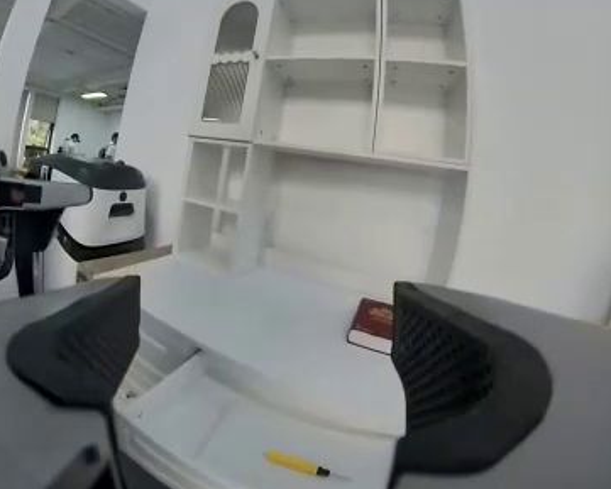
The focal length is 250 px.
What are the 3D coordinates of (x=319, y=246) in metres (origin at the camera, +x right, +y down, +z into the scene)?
(0.058, 0.008, 1.132)

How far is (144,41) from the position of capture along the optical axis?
126.2 centimetres

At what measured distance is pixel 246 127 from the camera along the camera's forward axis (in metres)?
0.792

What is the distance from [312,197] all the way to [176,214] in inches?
32.01

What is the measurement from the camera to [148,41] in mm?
1249

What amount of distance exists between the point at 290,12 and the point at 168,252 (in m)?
1.285

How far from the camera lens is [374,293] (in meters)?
1.065

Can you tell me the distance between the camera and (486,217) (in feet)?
2.911

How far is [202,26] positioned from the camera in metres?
1.068

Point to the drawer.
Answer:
(229, 432)

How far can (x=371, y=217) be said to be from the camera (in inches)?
41.20

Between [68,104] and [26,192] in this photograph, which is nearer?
[26,192]

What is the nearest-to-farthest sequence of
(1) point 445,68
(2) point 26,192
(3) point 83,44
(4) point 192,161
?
1. (2) point 26,192
2. (1) point 445,68
3. (4) point 192,161
4. (3) point 83,44

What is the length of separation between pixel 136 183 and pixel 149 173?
285 mm

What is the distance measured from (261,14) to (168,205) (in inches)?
45.55

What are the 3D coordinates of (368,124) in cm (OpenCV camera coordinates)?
(26.2, -45.8, 92.7)

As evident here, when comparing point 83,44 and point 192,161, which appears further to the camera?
point 83,44

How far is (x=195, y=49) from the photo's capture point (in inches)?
44.00
